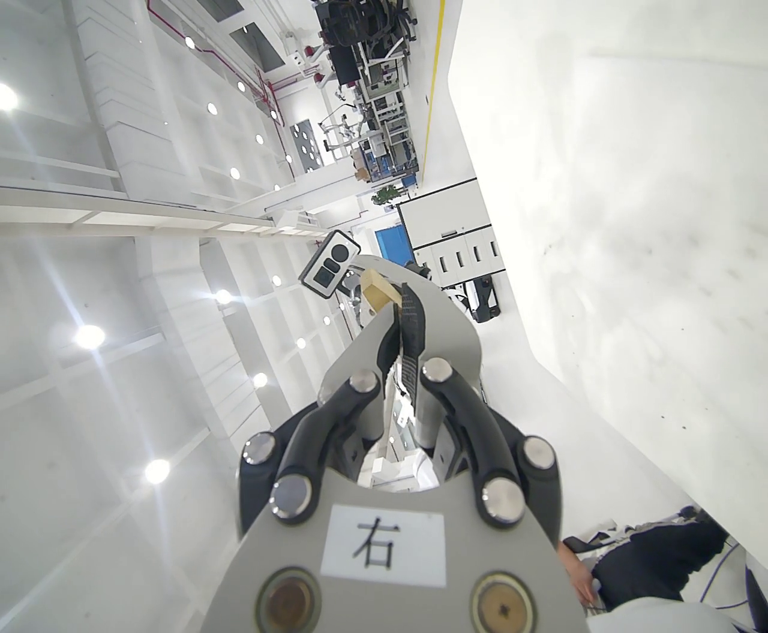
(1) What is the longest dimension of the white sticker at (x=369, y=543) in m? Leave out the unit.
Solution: 0.022
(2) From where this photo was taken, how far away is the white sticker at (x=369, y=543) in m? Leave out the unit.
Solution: 0.051
